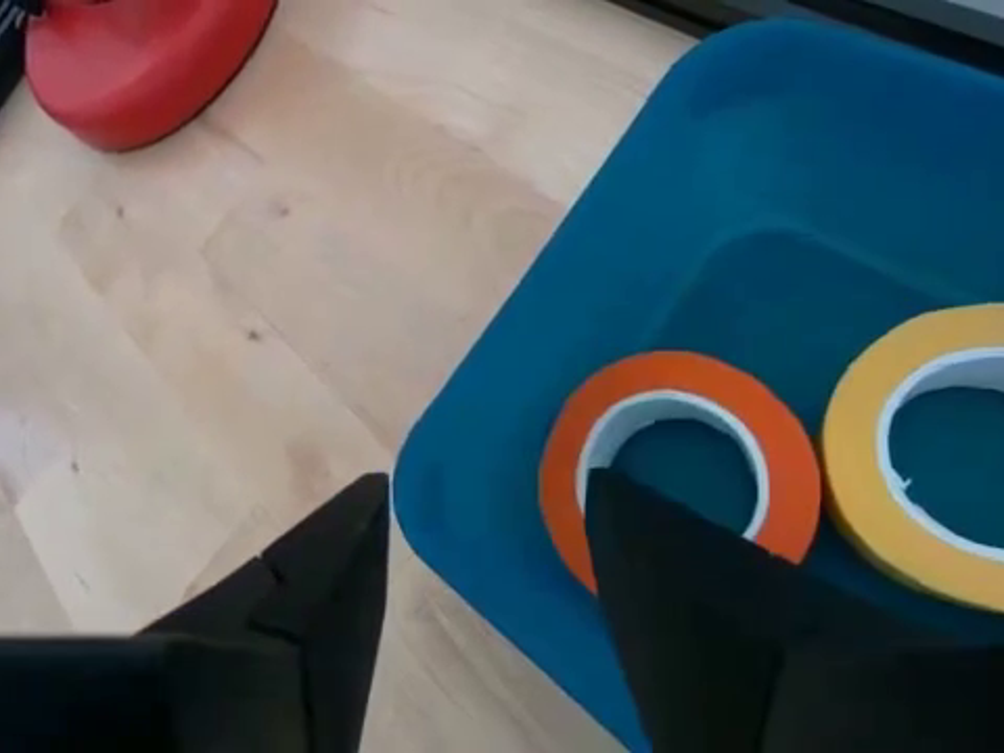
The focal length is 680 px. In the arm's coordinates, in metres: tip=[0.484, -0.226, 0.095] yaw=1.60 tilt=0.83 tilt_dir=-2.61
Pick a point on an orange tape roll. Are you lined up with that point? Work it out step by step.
Orange tape roll: at (682, 465)
Where the gripper would land, going straight down: (611, 548)
Error right in the image ≈ 0.021 m
Error up in the image ≈ 0.019 m
Image right, in the arm's axes = (cos(yaw), sin(yaw)) = (cos(1.60), sin(1.60)) = (-0.029, 1.000)
Image up, in the arm's axes = (-sin(yaw), cos(yaw)) = (-1.000, -0.029)
Move = error right × image right + error up × image up = 0.021 × (-0.029, 1.000) + 0.019 × (-1.000, -0.029) = (-0.020, 0.020) m
Goal = tip + move = (0.484, -0.226) + (-0.020, 0.020) = (0.464, -0.206) m
Distance to move = √((-0.020)² + 0.020²) = 0.028 m
Lined up (within 0.02 m)? 0.028 ≥ 0.02, so no
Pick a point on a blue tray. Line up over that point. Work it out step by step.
Blue tray: at (588, 314)
Where the gripper would land, going straight down: (611, 548)
Error right in the image ≈ 0.006 m (as if seen from straight overhead; perspective puts the point's pixel left of the landing spot)
Error up in the image ≈ 0.054 m
Image right, in the arm's axes = (cos(yaw), sin(yaw)) = (cos(1.60), sin(1.60)) = (-0.029, 1.000)
Image up, in the arm's axes = (-sin(yaw), cos(yaw)) = (-1.000, -0.029)
Move = error right × image right + error up × image up = 0.006 × (-0.029, 1.000) + 0.054 × (-1.000, -0.029) = (-0.054, 0.004) m
Goal = tip + move = (0.484, -0.226) + (-0.054, 0.004) = (0.430, -0.222) m
Distance to move = √((-0.054)² + 0.004²) = 0.054 m
Already lined up (within 0.02 m)? 0.054 ≥ 0.02, so no
